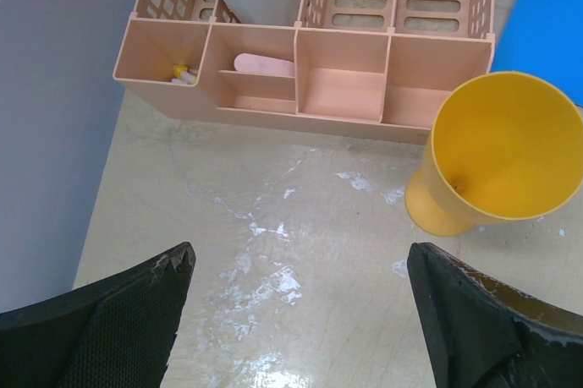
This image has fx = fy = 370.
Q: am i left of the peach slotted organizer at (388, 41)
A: Yes.
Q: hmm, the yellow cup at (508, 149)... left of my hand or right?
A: right
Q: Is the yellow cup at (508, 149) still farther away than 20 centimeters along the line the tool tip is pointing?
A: No.
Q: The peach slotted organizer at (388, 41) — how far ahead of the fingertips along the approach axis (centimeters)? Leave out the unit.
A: 21.0
